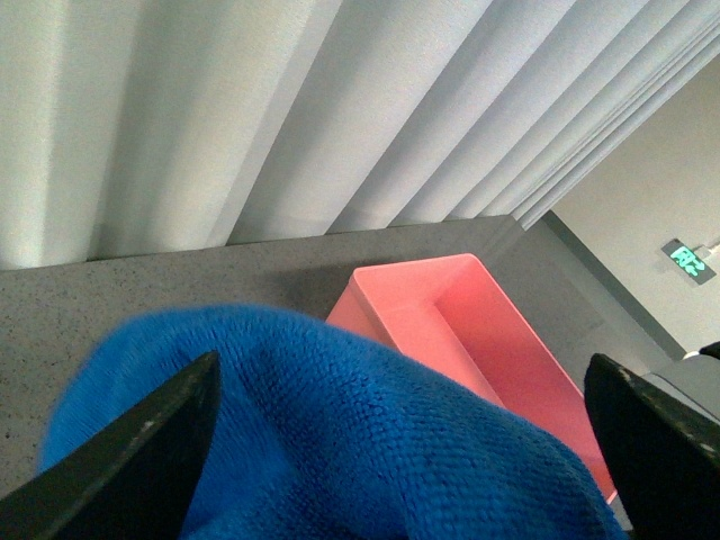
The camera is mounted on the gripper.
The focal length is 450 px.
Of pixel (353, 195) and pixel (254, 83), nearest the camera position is pixel (254, 83).
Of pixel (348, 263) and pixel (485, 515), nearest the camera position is pixel (485, 515).
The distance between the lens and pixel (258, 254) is 604 mm.
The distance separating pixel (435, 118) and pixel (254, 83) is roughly 311 mm.
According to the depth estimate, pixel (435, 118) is 612 mm from the camera.
